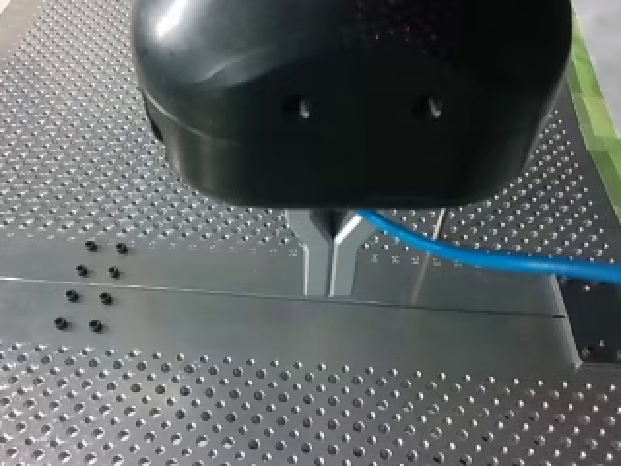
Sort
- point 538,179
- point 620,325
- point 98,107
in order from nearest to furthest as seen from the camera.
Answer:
point 620,325 < point 538,179 < point 98,107

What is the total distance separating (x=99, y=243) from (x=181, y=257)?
8.3 cm

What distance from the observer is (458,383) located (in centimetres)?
49.1

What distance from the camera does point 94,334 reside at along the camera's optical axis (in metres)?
0.502

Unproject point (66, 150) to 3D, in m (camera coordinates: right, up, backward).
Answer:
(-0.275, 0.093, -0.661)

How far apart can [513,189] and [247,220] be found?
29.2 cm

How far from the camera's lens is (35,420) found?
45.0 centimetres

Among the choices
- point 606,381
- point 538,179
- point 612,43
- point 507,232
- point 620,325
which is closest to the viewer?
point 606,381

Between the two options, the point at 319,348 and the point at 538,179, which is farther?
the point at 538,179

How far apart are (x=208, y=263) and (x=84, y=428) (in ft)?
0.609

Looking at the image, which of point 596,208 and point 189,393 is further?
point 596,208

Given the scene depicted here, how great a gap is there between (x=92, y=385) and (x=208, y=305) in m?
0.118

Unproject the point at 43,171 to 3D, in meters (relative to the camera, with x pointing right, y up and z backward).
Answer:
(-0.291, 0.067, -0.636)

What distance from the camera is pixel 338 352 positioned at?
19.87 inches

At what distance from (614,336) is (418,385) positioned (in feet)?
0.604

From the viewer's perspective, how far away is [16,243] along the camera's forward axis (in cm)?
56.6

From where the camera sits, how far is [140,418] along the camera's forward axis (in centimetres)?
45.4

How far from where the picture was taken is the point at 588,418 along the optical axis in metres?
0.478

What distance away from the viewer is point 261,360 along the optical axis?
49.4cm

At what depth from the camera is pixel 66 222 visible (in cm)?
58.8

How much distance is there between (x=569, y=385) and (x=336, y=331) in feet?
0.645

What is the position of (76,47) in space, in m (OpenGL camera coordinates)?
(-0.319, 0.252, -0.802)

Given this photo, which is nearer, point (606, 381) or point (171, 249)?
point (606, 381)
